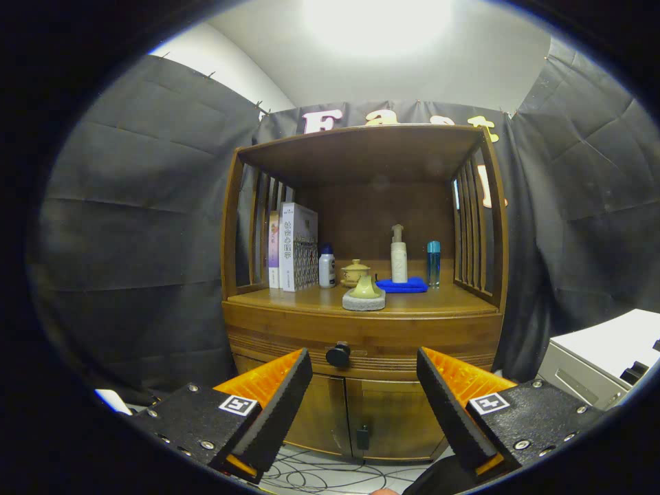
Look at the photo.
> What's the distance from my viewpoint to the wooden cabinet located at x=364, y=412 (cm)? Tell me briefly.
That's 32.0 centimetres.
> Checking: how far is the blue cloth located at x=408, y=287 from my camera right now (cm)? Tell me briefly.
It's about 48.8 centimetres away.
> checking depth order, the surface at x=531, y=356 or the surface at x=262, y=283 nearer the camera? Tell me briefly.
The surface at x=262, y=283, by the look of it.
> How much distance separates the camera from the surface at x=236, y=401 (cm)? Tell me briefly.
Roughly 6.6 centimetres from the viewpoint.
